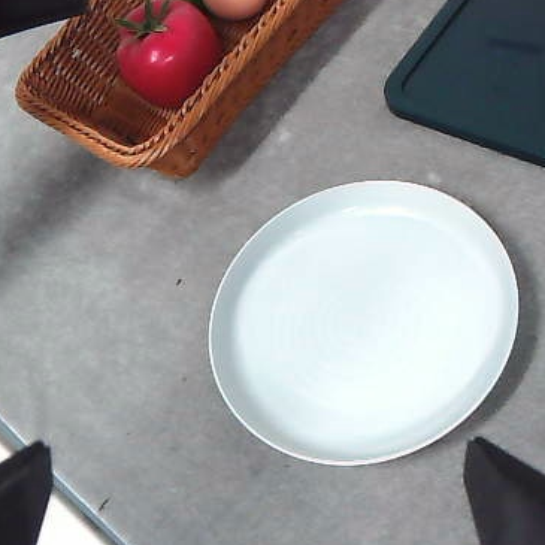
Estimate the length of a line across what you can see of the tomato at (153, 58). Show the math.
Physical size: about 7.4 cm
Edges: (129, 83), (199, 12)
Apparent size = sqrt((199 - 129)^2 + (83 - 12)^2) = 100 px
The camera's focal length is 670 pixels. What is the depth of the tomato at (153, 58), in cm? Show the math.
Distance from the camera = focal length * physical size / apparent size = 670 * 7.4 / 100 = 49.6 cm
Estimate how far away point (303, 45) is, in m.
0.547
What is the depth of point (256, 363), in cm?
42.3
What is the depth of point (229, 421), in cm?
41.8
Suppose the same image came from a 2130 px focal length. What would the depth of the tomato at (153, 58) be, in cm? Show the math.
Distance from the camera = focal length * physical size / apparent size = 2130 * 7.4 / 100 = 157.6 cm
